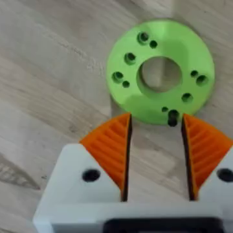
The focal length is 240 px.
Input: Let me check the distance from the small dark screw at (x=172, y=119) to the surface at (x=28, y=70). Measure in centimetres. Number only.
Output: 14.0
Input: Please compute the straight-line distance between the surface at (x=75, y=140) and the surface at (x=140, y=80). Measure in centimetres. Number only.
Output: 10.2
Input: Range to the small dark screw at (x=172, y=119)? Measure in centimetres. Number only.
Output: 19.7
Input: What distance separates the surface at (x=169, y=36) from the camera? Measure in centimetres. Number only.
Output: 17.2
